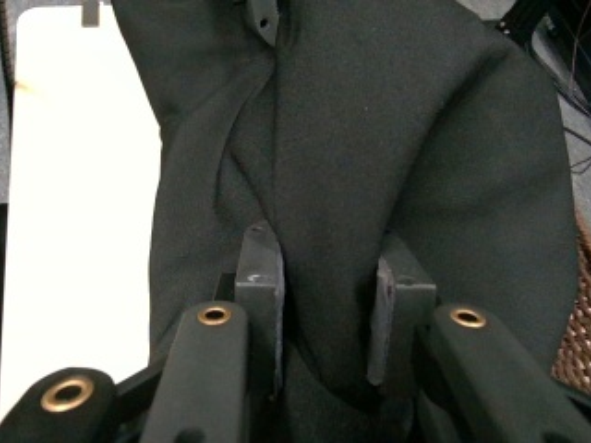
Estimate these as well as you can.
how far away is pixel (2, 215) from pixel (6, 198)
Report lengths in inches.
Around 26.5 in, point to point.
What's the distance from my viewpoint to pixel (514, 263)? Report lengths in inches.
Roughly 4.7 in.
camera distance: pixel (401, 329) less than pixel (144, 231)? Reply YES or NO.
YES.
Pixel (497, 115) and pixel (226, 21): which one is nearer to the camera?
Pixel (497, 115), it seems.
